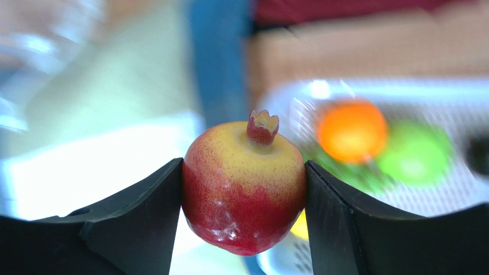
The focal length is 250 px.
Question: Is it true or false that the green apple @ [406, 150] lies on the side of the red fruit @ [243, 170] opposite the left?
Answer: true

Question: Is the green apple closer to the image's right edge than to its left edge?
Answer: yes

